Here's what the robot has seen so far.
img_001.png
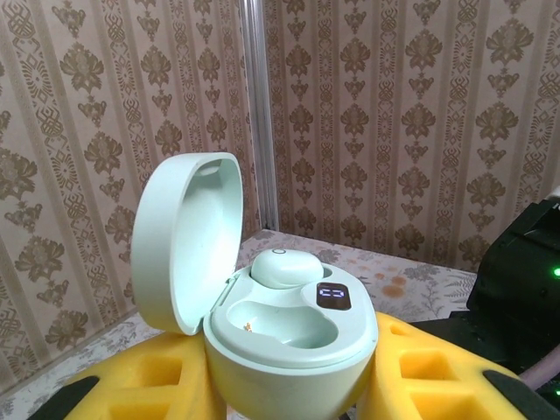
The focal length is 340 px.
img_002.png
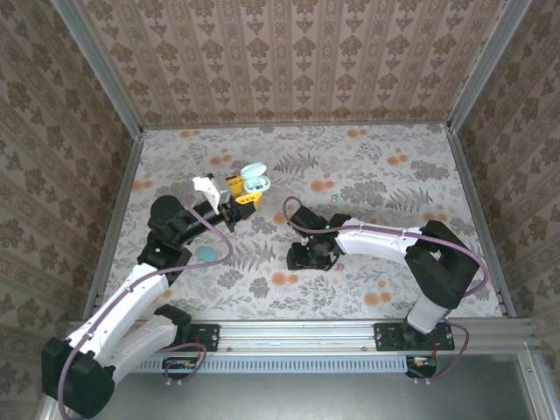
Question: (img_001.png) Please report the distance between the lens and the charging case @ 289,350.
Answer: About 6.4 cm

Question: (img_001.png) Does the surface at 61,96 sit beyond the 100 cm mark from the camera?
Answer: No

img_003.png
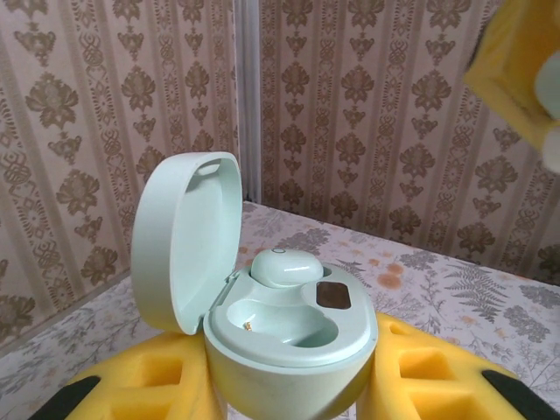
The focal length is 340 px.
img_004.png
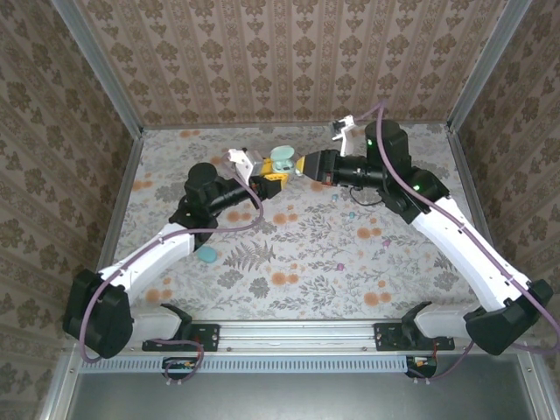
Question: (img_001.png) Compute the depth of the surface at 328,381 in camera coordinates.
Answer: About 6.1 cm

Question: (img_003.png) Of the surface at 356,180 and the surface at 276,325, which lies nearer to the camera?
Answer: The surface at 276,325

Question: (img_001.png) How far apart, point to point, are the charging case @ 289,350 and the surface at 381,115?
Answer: About 74.9 cm

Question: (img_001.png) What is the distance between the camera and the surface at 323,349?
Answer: About 6.4 cm

